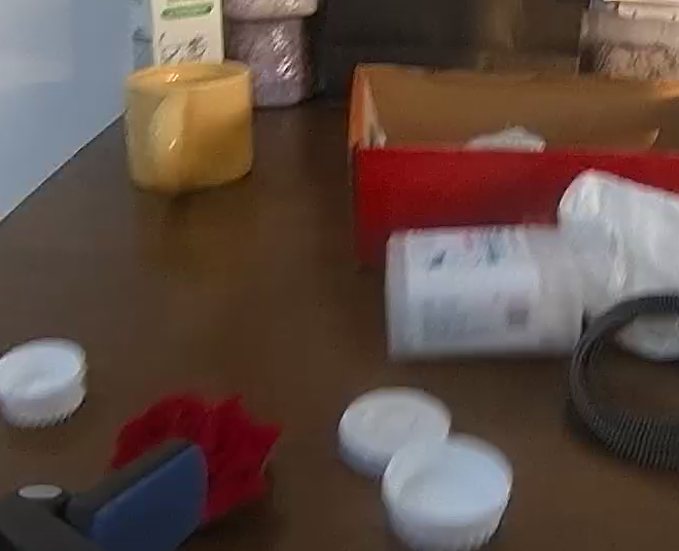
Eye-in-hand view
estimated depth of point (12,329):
15 in
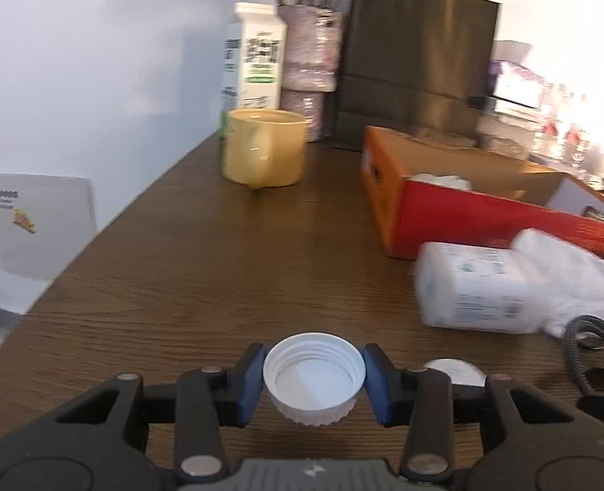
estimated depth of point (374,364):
5 in
